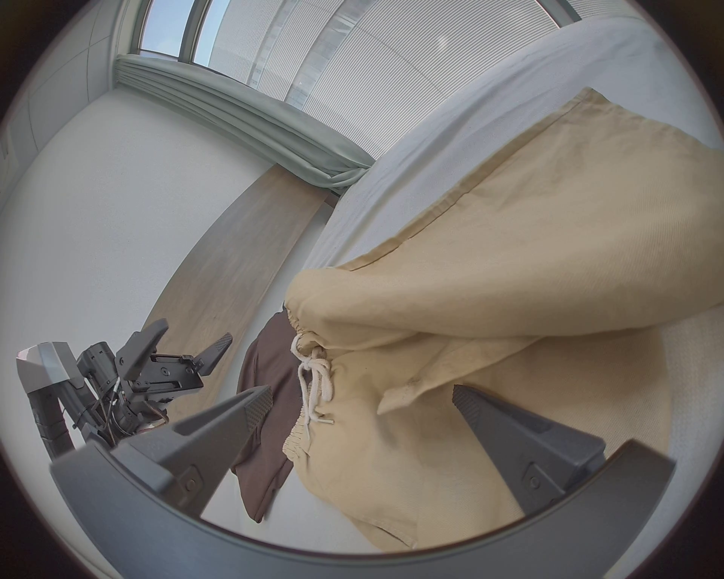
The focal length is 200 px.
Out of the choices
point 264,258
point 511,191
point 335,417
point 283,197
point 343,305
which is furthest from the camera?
point 283,197

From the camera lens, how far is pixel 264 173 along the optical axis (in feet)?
3.121

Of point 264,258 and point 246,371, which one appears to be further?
point 264,258

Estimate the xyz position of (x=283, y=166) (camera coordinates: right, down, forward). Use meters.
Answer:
(-0.451, -0.718, 0.972)

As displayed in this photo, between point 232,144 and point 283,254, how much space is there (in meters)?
0.871

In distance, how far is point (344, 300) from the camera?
10.5cm

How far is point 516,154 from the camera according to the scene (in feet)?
0.447

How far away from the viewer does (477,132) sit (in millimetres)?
220

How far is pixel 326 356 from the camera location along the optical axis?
8.87 inches

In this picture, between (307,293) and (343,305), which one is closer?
(343,305)

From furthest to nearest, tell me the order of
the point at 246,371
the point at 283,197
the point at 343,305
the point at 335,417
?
1. the point at 283,197
2. the point at 246,371
3. the point at 335,417
4. the point at 343,305

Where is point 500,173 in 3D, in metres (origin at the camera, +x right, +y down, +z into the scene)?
(0.137, -0.113, 0.148)

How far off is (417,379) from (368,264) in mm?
193

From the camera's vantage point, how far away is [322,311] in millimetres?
115

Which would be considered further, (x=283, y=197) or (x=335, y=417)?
(x=283, y=197)

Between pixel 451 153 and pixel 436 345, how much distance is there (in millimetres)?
301

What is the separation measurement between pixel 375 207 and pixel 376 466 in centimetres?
41.8

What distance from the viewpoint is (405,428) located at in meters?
0.108

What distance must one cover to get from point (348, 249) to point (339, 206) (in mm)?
655

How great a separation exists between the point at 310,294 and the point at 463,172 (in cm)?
23.5

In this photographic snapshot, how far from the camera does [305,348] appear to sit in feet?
0.721

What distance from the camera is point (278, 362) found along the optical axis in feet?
1.017

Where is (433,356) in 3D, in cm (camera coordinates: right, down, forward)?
(4.8, 4.4, 12.1)
